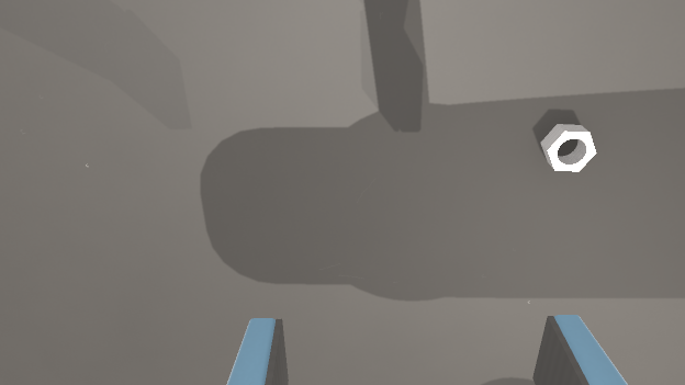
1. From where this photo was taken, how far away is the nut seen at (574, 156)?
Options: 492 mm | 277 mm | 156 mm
156 mm
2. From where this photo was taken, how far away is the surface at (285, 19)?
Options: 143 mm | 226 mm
143 mm
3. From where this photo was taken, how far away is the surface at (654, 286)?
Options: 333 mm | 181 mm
181 mm
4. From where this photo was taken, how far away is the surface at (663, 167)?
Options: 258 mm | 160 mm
160 mm
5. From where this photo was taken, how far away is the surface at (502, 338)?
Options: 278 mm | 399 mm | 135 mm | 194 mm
194 mm
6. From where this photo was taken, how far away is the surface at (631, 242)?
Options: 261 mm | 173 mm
173 mm
